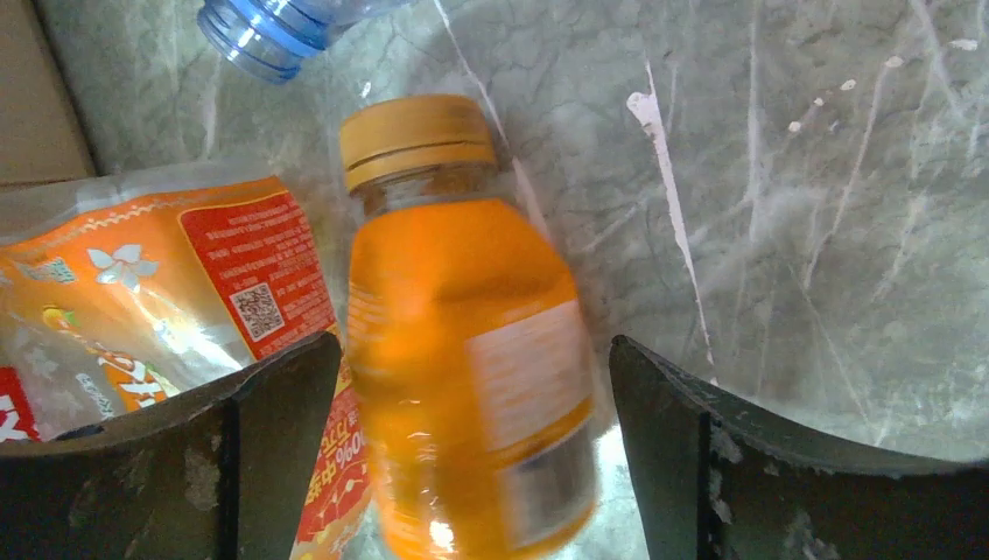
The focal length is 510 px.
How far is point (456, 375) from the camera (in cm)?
11.4
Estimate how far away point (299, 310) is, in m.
0.16
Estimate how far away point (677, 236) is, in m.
0.14
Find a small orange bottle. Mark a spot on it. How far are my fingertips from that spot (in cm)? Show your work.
Where the fingertips would meet: pixel (472, 342), depth ≈ 14.9 cm
Small orange bottle: pixel (468, 349), depth ≈ 11.4 cm
Forward = object depth - fingertip depth = 11.4 - 14.9 = -3.5 cm
Right of the fingertips ≈ 0.0 cm
Down from the fingertips ≈ -0.3 cm
Distance = √(forward² + right² + down²) = √((-3.5)² + 0.0² + (-0.3)²) = 3.5 cm
